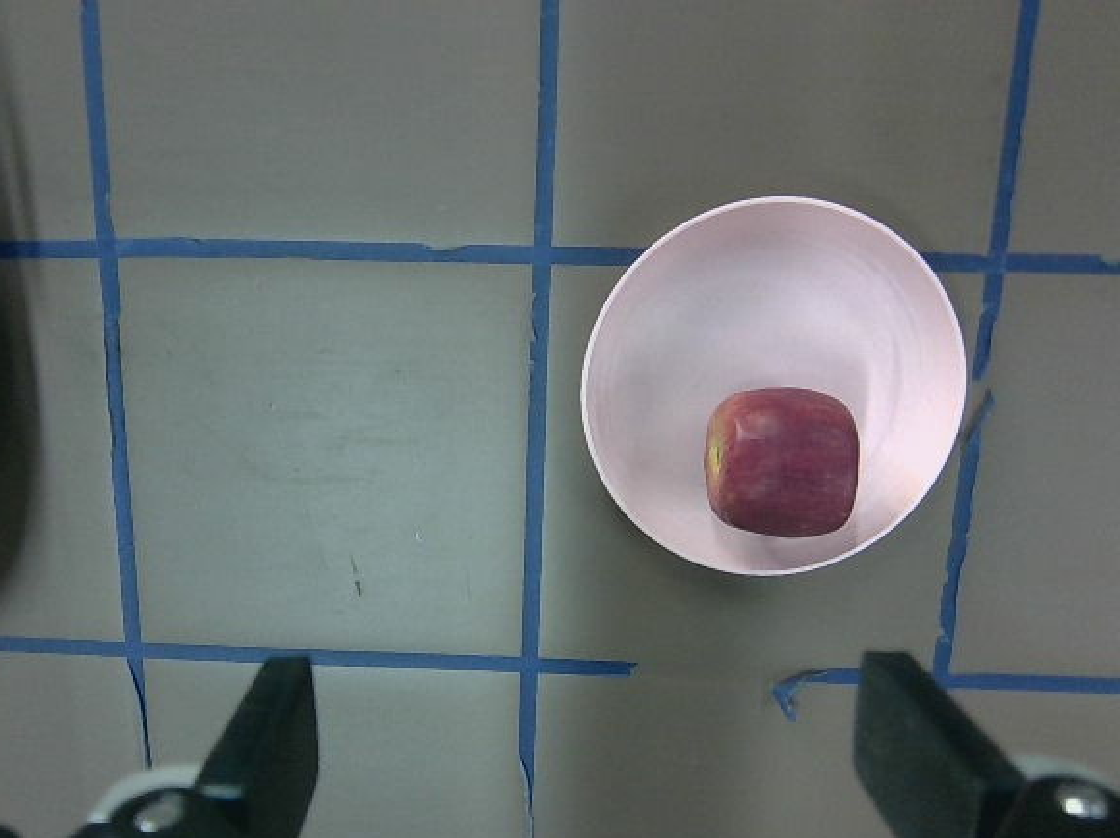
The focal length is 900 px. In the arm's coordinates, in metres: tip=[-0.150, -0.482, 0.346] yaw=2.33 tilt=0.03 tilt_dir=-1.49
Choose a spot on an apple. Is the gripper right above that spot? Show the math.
Apple: pixel (779, 444)
Where the gripper would land: (569, 413)
Gap right in the picture ≈ 0.097 m
Gap up in the picture ≈ -0.005 m
Picture right, in the arm's axes = (cos(yaw), sin(yaw)) = (cos(2.33), sin(2.33)) = (-0.688, 0.725)
Picture up, in the arm's axes = (-sin(yaw), cos(yaw)) = (-0.725, -0.688)
Move = gap right × picture right + gap up × picture up = 0.097 × (-0.688, 0.725) + (-0.005) × (-0.725, -0.688) = (-0.063, 0.074) m
Goal = tip + move = (-0.150, -0.482) + (-0.063, 0.074) = (-0.213, -0.408) m
Distance to move = √((-0.063)² + 0.074²) = 0.097 m
Lined up (within 0.02 m)? 0.097 ≥ 0.02, so no
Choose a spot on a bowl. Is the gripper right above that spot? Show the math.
Bowl: pixel (775, 289)
Where the gripper would land: (569, 413)
Gap right in the picture ≈ 0.109 m
Gap up in the picture ≈ 0.064 m
Picture right, in the arm's axes = (cos(yaw), sin(yaw)) = (cos(2.33), sin(2.33)) = (-0.688, 0.725)
Picture up, in the arm's axes = (-sin(yaw), cos(yaw)) = (-0.725, -0.688)
Move = gap right × picture right + gap up × picture up = 0.109 × (-0.688, 0.725) + 0.064 × (-0.725, -0.688) = (-0.121, 0.035) m
Goal = tip + move = (-0.150, -0.482) + (-0.121, 0.035) = (-0.271, -0.447) m
Distance to move = √((-0.121)² + 0.035²) = 0.126 m
Lined up (within 0.02 m)? 0.126 ≥ 0.02, so no
